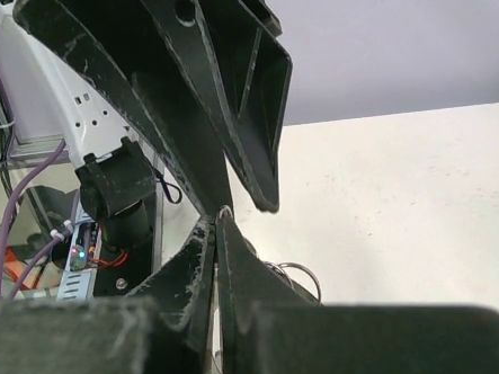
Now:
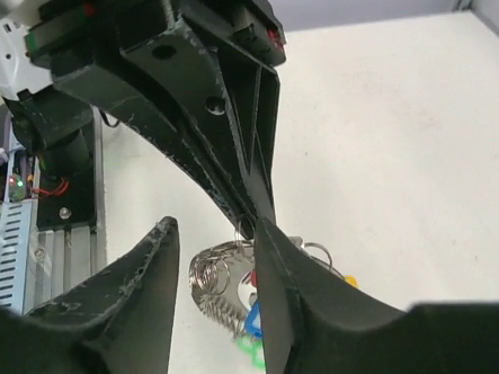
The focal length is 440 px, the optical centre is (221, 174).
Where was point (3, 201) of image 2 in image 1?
[64, 269]
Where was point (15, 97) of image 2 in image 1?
[82, 162]
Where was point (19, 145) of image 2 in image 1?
[85, 217]
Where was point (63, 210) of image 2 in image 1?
[120, 280]
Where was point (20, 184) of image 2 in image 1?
[82, 254]
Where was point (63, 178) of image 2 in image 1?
[123, 250]
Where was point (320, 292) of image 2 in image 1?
on the gripper
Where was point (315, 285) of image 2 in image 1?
on the gripper
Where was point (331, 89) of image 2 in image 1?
[394, 172]
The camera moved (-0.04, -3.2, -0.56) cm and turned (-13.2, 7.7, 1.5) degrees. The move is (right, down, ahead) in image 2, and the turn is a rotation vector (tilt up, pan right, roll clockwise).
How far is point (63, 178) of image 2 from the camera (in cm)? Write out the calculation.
In image 1: (123, 250)
Lens distortion: small
With the camera's turn undone = (123, 250) rotated by (13.2, -7.7, -1.5) degrees = (61, 152)
Disparity in y = 152 - 178 = -26 px
Pixels from centre = 152 - 174 = -22 px
Depth = (focal length × move down - pixels from centre × move ahead) / disparity = (440 × (-3.2) - (-22) × (-0.56)) / (-26) = (-1408 - 12.32) / (-26) = -1420.32 / (-26) = 54.6 cm
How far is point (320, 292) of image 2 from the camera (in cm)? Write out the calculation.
In image 1: it moves with the camera, so can't triangulate
Estimated depth ≈ 8.4 cm
